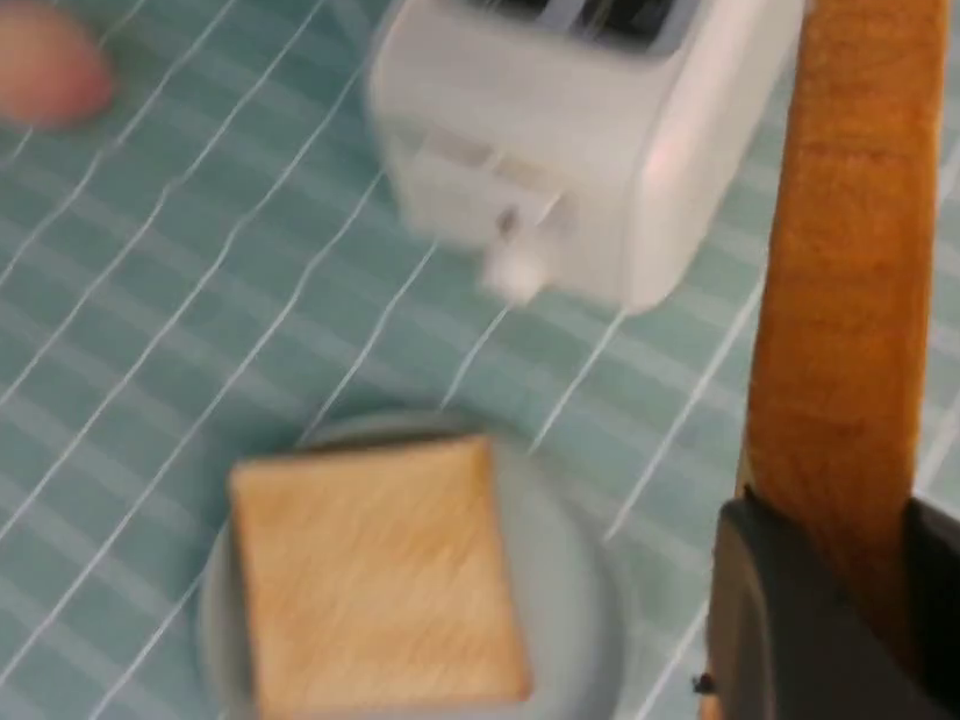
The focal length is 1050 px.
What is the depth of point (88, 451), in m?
0.532
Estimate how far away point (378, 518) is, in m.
0.428
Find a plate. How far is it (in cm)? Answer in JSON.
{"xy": [564, 582], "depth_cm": 45.9}
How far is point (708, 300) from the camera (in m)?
0.506
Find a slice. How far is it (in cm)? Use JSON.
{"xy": [382, 625], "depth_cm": 41.0}
